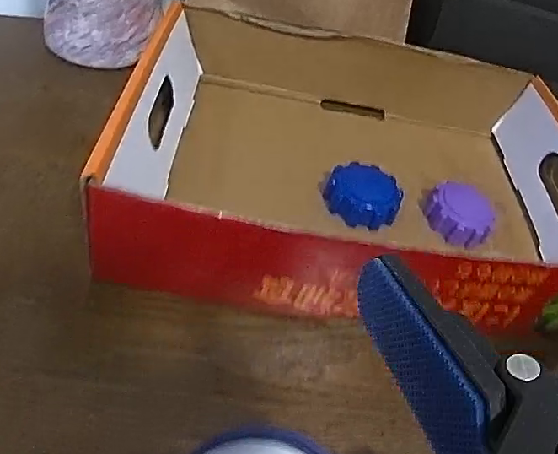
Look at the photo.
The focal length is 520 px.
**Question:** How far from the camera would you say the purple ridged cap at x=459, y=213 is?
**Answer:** About 34.0 centimetres.

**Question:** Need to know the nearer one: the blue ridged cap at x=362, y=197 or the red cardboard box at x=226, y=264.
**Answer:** The red cardboard box.

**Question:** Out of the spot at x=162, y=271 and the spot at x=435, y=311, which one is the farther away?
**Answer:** That would be the spot at x=162, y=271.

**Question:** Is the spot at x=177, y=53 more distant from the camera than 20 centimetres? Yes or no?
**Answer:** yes

